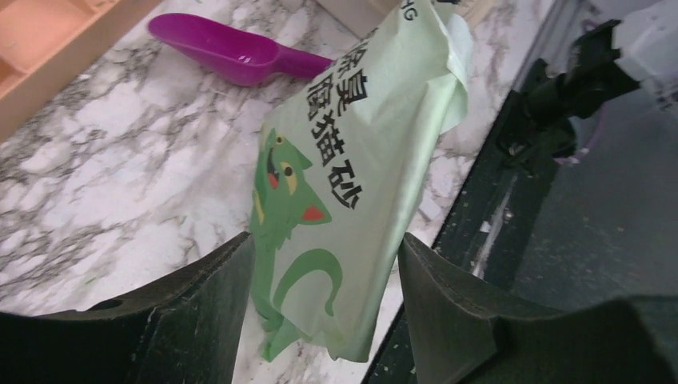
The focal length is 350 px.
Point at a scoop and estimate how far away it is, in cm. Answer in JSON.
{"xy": [265, 56], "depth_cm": 36.8}
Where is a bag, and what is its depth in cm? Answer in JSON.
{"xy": [349, 135], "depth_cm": 18.2}
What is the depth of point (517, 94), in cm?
53.5
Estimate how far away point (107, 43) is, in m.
0.33
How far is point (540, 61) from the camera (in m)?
0.57
